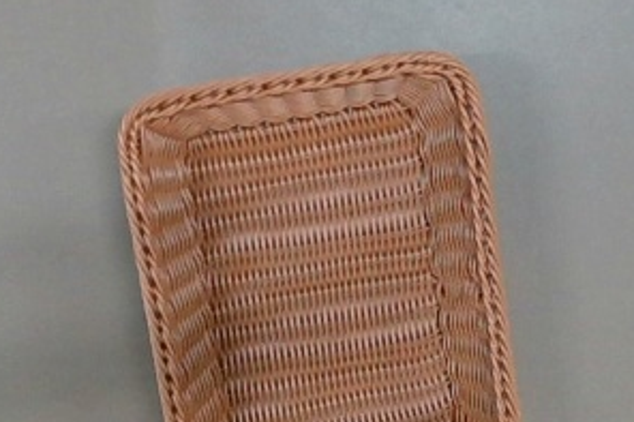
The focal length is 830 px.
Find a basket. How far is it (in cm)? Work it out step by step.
Position in the image: (309, 206)
Opposite edges: (151, 337), (500, 283)
Apparent span = √((500 − 151)² + (337 − 283)²) = 353 px
Physical span ≈ 24.2 cm
Distance from the camera = focal length × physical span / apparent span = 830 × 24.2 / 353 = 56.9 cm
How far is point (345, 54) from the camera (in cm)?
60.7
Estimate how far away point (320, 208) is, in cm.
61.9
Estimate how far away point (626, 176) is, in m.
0.618
